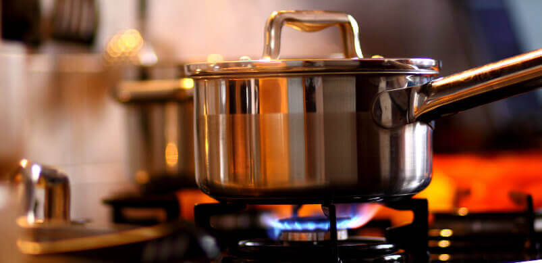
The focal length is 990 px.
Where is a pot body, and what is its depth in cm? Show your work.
Pixel: (306, 140)
Edge pixels: (194, 134), (431, 147)
Span in pixels = √((431 - 194)² + (147 - 134)²) = 237 px
Actual span ≈ 15.7 cm
Depth = focal length · actual span / span in pixels = 990 · 15.7 / 237 = 65.6 cm
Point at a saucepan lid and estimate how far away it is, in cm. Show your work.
Pixel: (312, 65)
Edge pixels: (185, 67), (438, 61)
Span in pixels = √((438 - 185)² + (67 - 61)²) = 253 px
Actual span ≈ 17.1 cm
Depth = focal length · actual span / span in pixels = 990 · 17.1 / 253 = 66.9 cm
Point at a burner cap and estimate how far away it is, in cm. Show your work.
Pixel: (312, 235)
Edge pixels: (281, 236), (347, 234)
Span in pixels = √((347 - 281)² + (236 - 234)²) = 66 px
Actual span ≈ 4.7 cm
Depth = focal length · actual span / span in pixels = 990 · 4.7 / 66 = 70.5 cm
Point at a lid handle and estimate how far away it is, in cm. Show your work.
Pixel: (310, 26)
Edge pixels: (266, 29), (358, 30)
Span in pixels = √((358 - 266)² + (30 - 29)²) = 92 px
Actual span ≈ 6.4 cm
Depth = focal length · actual span / span in pixels = 990 · 6.4 / 92 = 68.9 cm
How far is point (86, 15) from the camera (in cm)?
133.1
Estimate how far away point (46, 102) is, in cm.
130.2
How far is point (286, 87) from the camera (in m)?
0.651
